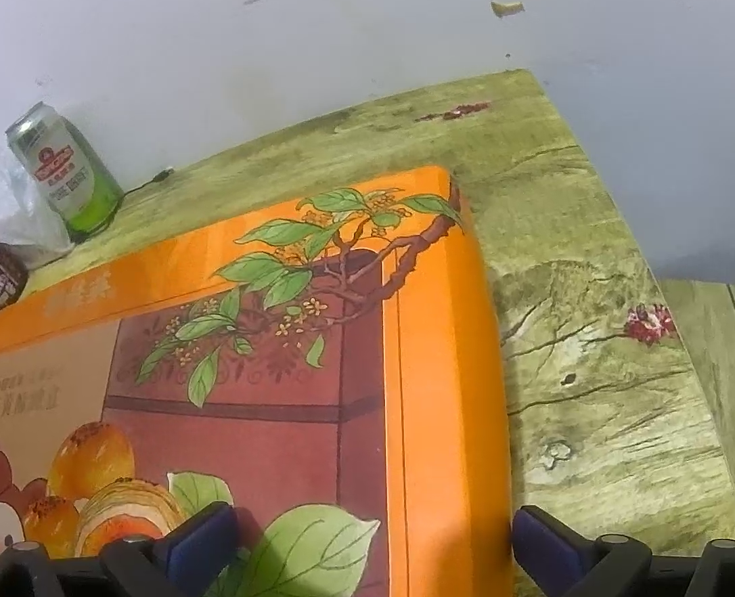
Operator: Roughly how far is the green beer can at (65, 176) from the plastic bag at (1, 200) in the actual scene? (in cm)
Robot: 8.2 cm
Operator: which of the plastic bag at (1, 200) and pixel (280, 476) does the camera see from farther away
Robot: the plastic bag at (1, 200)
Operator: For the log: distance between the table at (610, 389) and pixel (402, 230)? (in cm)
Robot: 11.9 cm
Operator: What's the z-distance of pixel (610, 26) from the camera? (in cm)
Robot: 40.9 cm
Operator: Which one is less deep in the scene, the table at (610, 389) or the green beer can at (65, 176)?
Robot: the table
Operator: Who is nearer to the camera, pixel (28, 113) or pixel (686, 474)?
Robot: pixel (686, 474)
